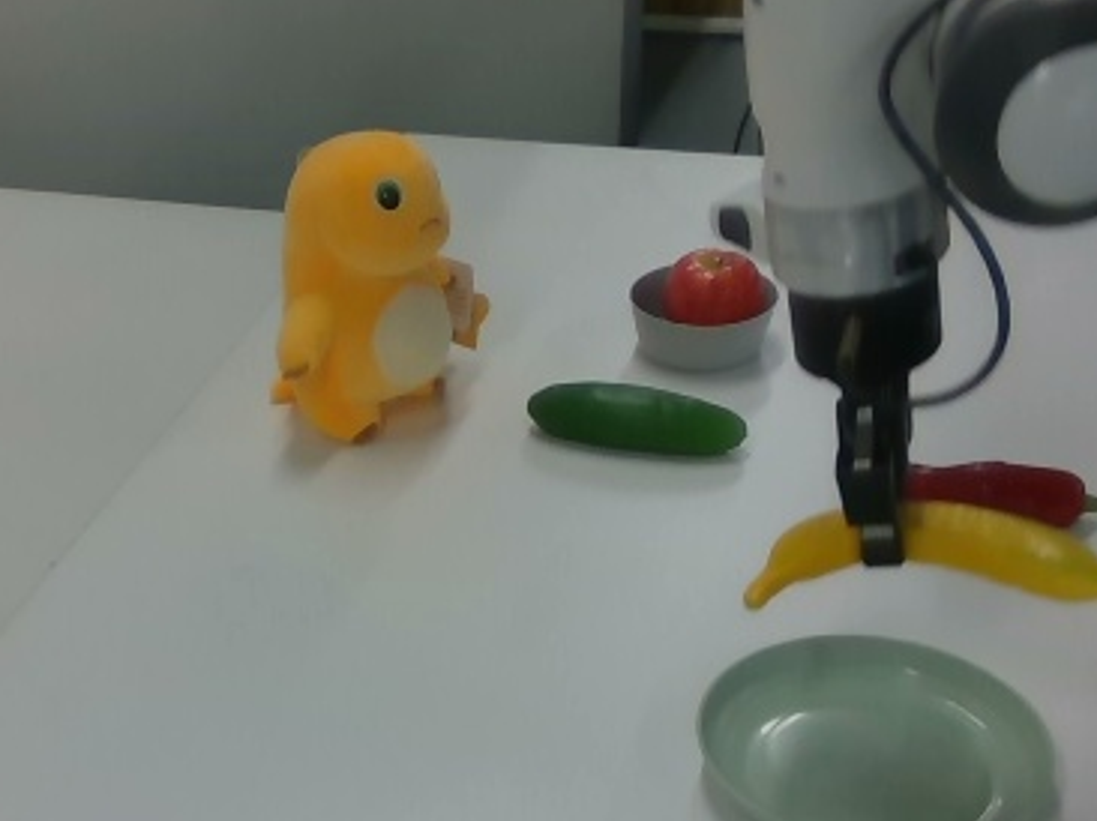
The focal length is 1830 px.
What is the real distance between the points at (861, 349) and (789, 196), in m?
0.091
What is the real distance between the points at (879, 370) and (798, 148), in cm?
12.8
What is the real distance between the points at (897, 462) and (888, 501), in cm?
3.1
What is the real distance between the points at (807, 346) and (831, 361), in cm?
1.6
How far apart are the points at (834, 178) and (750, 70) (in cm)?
6.6
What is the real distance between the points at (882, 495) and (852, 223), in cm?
15.1
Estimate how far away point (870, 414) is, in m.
0.955
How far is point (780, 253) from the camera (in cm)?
92.5
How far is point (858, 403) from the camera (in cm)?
95.2
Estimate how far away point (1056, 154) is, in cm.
76.4
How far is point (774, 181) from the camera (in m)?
0.904
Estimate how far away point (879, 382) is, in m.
0.942
